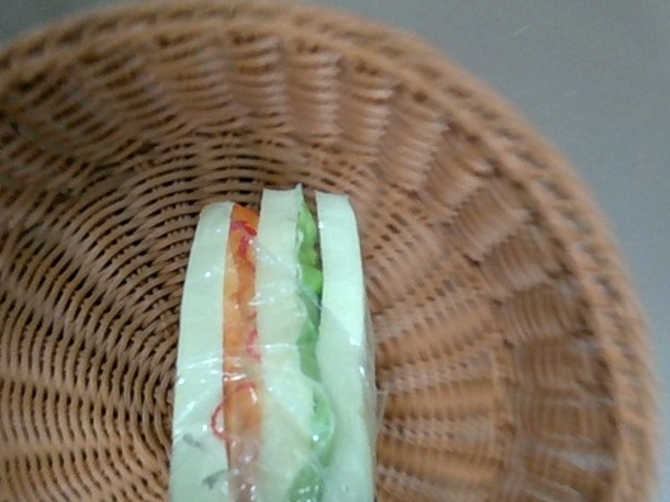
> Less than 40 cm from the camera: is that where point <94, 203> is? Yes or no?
yes
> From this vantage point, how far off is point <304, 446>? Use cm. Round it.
12 cm
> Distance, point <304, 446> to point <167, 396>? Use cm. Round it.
13 cm
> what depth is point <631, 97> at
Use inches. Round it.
10 in
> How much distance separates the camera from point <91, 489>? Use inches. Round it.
9 in
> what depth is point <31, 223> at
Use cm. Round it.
22 cm
